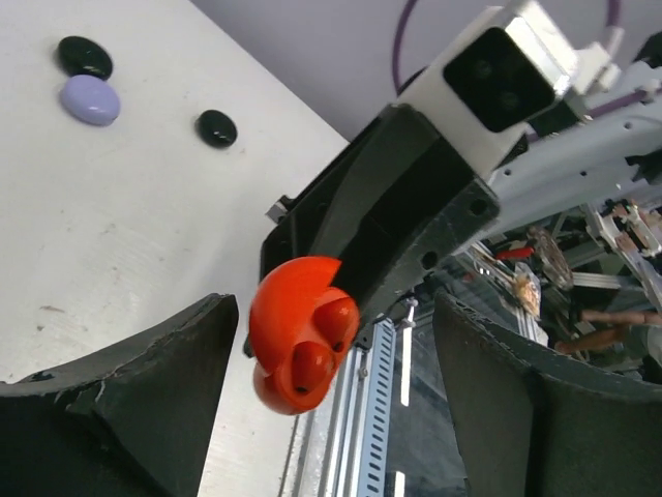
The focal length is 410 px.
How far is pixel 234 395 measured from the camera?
365 millimetres

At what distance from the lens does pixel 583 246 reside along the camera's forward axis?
8.478 ft

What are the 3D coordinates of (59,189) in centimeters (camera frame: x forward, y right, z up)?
(34.1, -23.1, 5.3)

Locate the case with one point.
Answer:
[295, 347]

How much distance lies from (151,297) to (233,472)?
16.3cm

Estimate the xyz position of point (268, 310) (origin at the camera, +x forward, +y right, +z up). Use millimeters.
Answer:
(121, -19, -17)

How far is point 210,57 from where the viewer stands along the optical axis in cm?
55.7

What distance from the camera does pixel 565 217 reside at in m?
2.449

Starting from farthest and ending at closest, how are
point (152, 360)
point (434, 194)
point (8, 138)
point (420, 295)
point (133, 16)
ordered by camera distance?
1. point (420, 295)
2. point (133, 16)
3. point (8, 138)
4. point (434, 194)
5. point (152, 360)

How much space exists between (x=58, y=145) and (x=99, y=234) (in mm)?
91

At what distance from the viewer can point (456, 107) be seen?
19.0cm

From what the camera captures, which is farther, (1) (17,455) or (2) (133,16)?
(2) (133,16)

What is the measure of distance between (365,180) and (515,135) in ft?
0.261

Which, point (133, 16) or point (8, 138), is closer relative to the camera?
point (8, 138)

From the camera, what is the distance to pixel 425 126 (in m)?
0.176

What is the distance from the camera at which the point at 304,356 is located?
0.423 feet

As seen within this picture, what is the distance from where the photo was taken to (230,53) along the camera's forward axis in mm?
590

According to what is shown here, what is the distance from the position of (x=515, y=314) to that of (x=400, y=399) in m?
0.492
